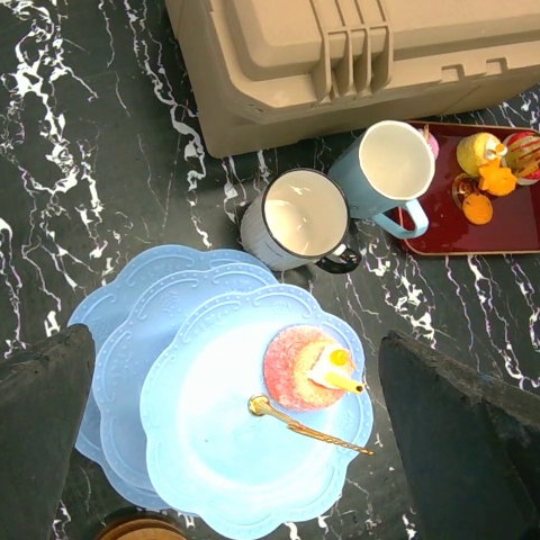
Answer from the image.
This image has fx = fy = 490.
Q: Suppose the picture is mirrored top-to-bottom. Is the light-blue mug @ (381, 173) then to the right or left of the white mug @ (295, 219)?
A: right
Q: In a copy of this image mirrored left-to-right, is the light-blue mug @ (381, 173) to the right or left of the white mug @ (295, 219)?
A: left
